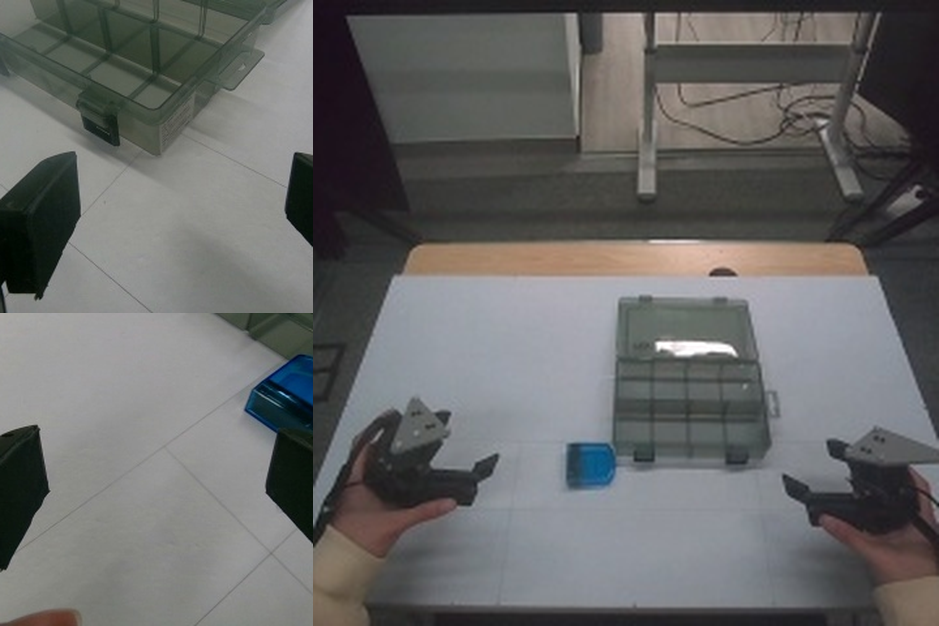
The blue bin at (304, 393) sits 20.0 centimeters from the camera.
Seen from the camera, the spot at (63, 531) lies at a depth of 17.1 centimeters.
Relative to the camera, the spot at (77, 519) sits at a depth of 17.4 centimeters.
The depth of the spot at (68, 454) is 19.7 centimeters.
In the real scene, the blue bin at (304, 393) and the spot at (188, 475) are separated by 9.9 centimeters, point to point.
